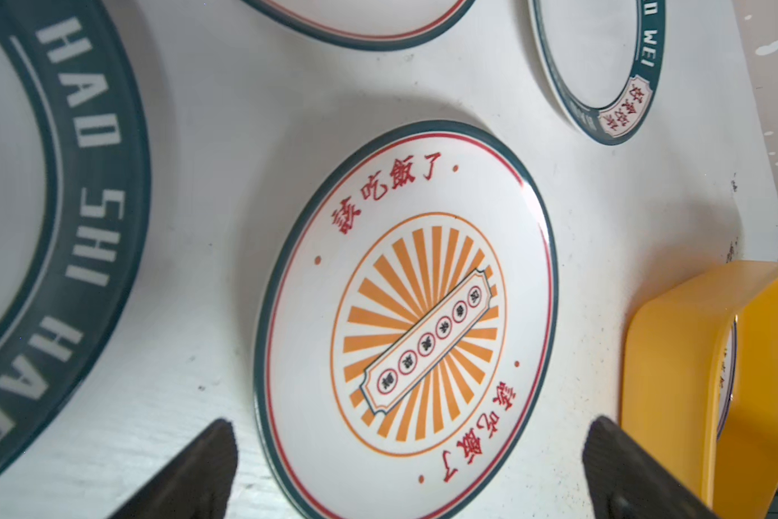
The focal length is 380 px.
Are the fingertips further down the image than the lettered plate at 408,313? Yes.
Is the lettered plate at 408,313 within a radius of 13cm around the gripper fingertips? Yes.
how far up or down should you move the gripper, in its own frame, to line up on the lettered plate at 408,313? 3.2cm down.
